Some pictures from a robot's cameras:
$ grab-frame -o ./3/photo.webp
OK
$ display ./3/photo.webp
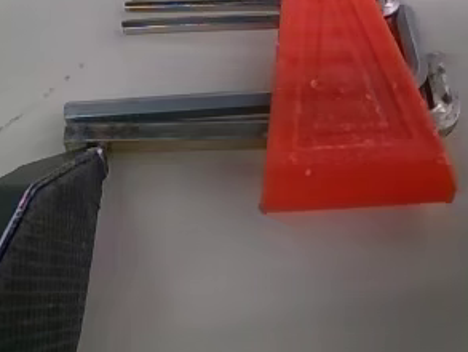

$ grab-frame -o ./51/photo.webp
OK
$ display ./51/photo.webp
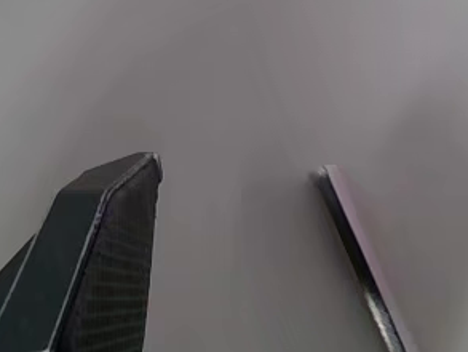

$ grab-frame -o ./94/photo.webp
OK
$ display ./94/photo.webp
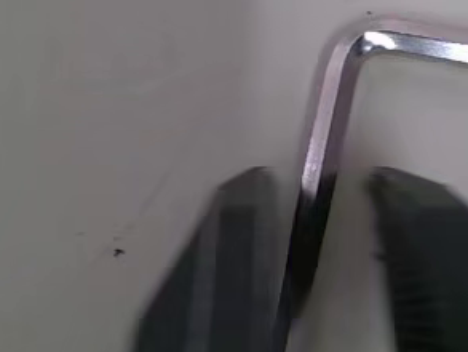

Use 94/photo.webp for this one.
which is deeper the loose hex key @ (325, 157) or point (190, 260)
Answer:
loose hex key @ (325, 157)
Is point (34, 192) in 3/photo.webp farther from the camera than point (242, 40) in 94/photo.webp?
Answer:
nope
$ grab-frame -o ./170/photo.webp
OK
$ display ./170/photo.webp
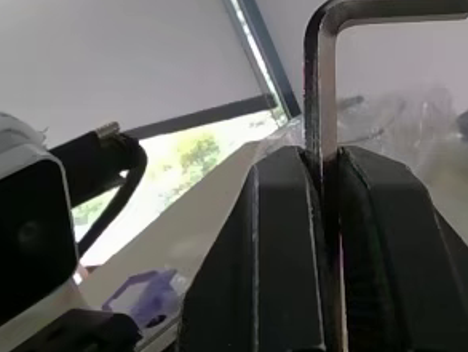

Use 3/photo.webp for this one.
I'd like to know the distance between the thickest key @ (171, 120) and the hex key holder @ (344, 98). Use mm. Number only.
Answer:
30
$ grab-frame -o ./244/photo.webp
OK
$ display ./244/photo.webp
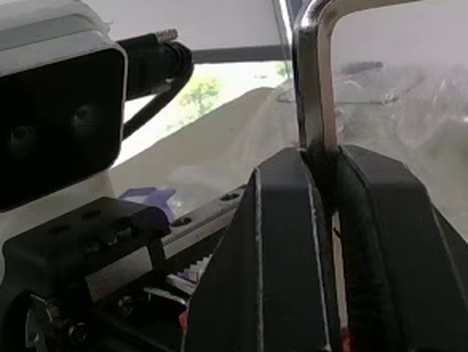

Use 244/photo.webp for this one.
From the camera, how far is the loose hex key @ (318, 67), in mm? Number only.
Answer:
93
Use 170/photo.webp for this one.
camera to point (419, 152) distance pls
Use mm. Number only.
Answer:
600
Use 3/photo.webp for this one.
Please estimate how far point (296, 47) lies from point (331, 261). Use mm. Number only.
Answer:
35
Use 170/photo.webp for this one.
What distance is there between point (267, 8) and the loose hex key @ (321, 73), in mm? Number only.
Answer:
951
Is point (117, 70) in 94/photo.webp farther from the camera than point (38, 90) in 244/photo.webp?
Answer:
nope
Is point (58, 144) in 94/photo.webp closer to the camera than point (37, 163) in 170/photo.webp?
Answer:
yep
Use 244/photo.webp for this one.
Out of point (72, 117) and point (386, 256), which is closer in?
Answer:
point (386, 256)
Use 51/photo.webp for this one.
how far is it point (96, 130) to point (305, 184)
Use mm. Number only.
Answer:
42
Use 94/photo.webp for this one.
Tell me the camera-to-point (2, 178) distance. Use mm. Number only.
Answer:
106
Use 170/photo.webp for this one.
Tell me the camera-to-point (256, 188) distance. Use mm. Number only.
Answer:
83
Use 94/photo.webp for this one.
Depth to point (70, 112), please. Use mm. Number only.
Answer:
106
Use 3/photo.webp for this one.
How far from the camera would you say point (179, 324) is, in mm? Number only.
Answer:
94
